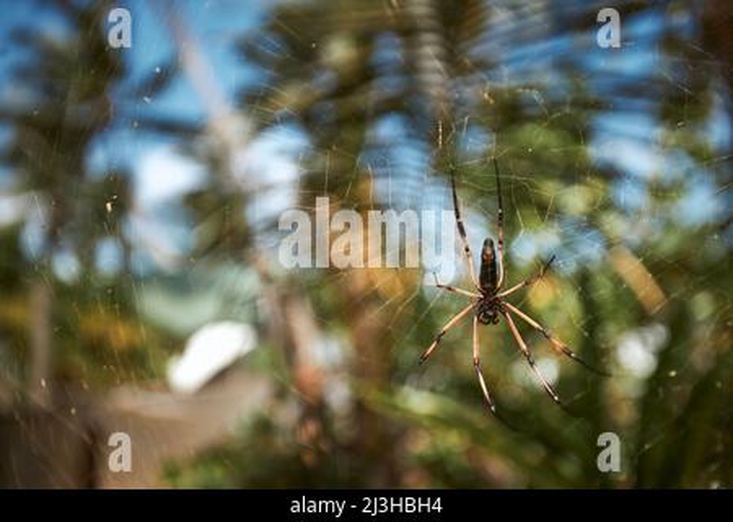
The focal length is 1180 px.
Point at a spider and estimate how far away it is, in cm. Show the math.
Location: (495, 299)
Edge pixels: (453, 168), (557, 403)
Size in pixels = √((557 − 453)² + (403 − 168)²) = 257 px
Real size ≈ 10.0 cm
Depth = focal length × real size / size in pixels = 1180 × 10.0 / 257 = 45.9 cm
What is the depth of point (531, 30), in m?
0.626
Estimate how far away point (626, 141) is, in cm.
57.7
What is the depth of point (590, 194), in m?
0.535
